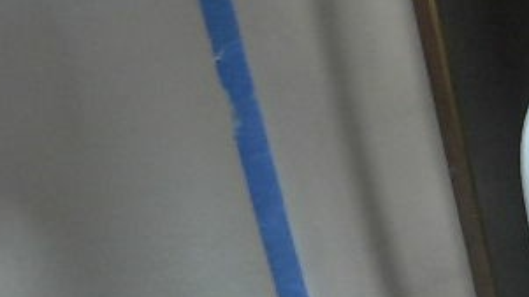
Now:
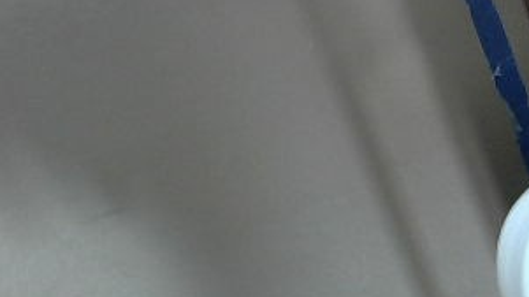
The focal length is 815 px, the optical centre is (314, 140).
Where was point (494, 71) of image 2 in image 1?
[217, 54]
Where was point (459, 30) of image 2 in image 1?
[180, 2]
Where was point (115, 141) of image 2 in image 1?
out of view
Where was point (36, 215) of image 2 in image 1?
out of view
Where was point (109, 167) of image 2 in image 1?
out of view
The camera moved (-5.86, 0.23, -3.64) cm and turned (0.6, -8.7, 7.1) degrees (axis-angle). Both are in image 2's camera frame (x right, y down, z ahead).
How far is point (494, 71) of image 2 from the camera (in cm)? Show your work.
Match in image 1: (217, 54)
Lens distortion: small
Corrected for the turn = (217, 54) rotated by (-0.6, 8.7, -7.1) degrees = (332, 68)
Shift in x = 332 - 494 = -162 px
Pixels from centre = 332 - 314 = 18 px
Depth = (focal length · move right - pixels from centre · move ahead) / shift = (815 · (-5.86) - 18 · (-3.64)) / (-162) = (-4775.9 - (-65.52)) / (-162) = -4710.38 / (-162) = 29.1 cm
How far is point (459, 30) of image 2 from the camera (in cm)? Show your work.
Match in image 1: (180, 2)
Lens distortion: small
Corrected for the turn = (180, 2) rotated by (-0.6, 8.7, -7.1) degrees = (290, 22)
Shift in x = 290 - 459 = -169 px
Pixels from centre = 290 - 314 = -24 px
Depth = (focal length · move right - pixels from centre · move ahead) / shift = (815 · (-5.86) - (-24) · (-3.64)) / (-169) = (-4775.9 - 87.36) / (-169) = -4863.26 / (-169) = 28.8 cm
